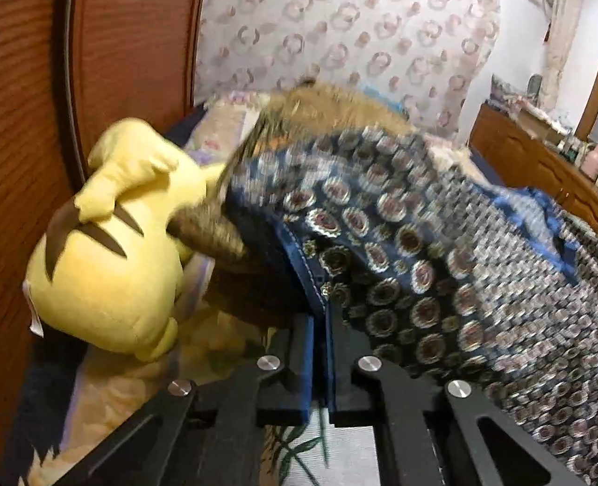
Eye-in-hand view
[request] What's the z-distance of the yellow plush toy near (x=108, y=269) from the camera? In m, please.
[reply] Close to 0.282 metres.
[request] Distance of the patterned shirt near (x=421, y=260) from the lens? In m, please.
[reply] About 0.137 metres from the camera.
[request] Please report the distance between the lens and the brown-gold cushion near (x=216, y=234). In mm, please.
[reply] I'd estimate 124 millimetres.
